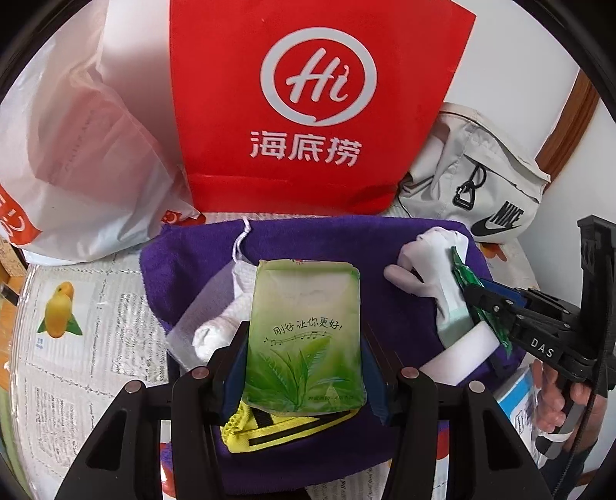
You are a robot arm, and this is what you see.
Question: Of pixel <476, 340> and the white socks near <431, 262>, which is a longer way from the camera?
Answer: The white socks near <431, 262>

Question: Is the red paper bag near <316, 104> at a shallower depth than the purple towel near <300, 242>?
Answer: Yes

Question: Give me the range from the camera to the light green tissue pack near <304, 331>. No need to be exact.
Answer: About 10 cm

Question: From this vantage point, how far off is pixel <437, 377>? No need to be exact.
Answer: About 14 cm

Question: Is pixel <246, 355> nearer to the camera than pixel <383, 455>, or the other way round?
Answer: Pixel <246, 355>

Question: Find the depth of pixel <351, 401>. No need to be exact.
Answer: About 9 cm

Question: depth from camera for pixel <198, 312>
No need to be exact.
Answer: About 15 cm

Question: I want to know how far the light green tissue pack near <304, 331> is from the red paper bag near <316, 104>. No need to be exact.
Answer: About 16 cm

